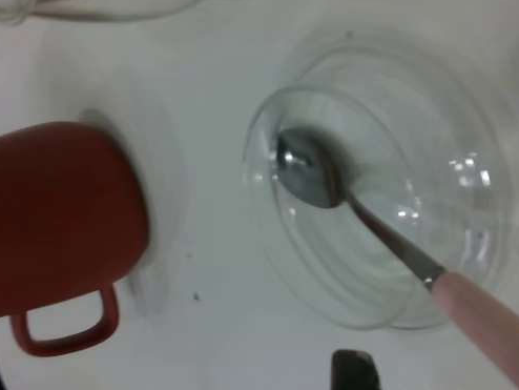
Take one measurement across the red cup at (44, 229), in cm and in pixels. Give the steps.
True span ≈ 12.4 cm
Edges: (9, 134), (87, 346)
Apparent span = √((87 − 9)² + (346 − 134)²) = 226 px
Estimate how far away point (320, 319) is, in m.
0.243
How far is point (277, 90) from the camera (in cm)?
21.8
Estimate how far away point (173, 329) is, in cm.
35.9
